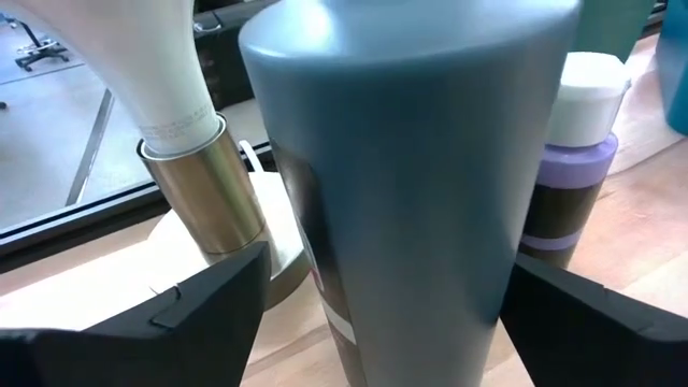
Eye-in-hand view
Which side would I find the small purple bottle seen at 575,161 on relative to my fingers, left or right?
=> Right
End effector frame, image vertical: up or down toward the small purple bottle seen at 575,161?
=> Up
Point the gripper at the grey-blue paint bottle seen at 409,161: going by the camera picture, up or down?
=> Up
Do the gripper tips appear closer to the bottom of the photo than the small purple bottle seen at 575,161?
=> Yes
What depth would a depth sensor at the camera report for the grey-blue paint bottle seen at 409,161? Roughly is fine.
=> Roughly 52mm
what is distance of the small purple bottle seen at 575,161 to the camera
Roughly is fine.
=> Roughly 112mm
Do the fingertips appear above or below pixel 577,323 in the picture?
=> Above
